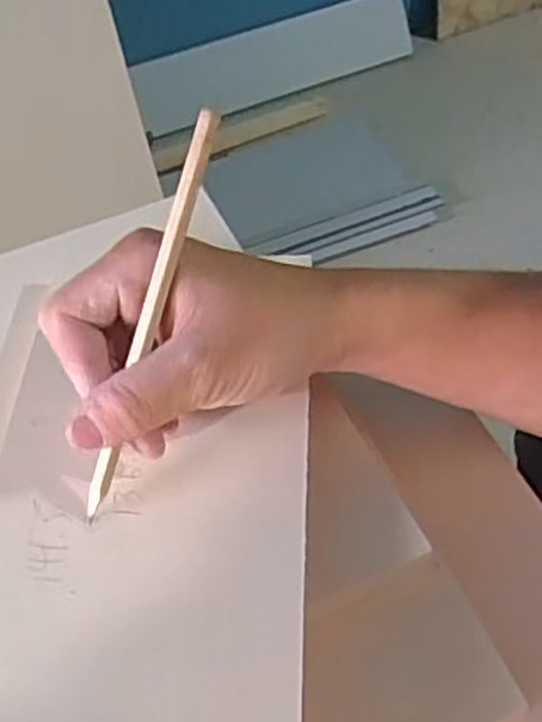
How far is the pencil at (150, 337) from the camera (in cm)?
30.0
